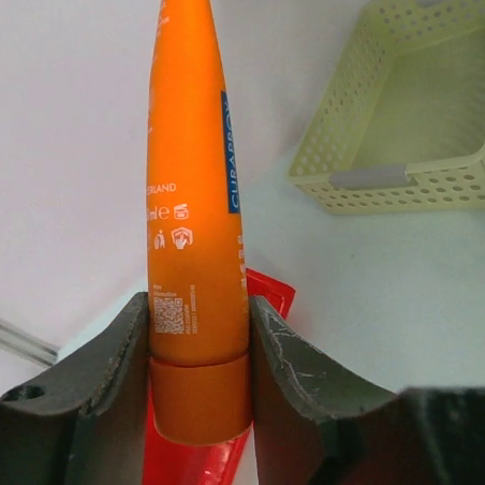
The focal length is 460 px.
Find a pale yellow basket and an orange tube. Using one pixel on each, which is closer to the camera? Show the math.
Pale yellow basket: pixel (411, 144), depth ≈ 52.0 cm
Orange tube: pixel (196, 268), depth ≈ 11.7 cm
Depths: 11.7 < 52.0
Answer: orange tube
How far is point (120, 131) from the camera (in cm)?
64.1
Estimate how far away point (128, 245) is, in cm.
74.8
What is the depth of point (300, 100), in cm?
65.9
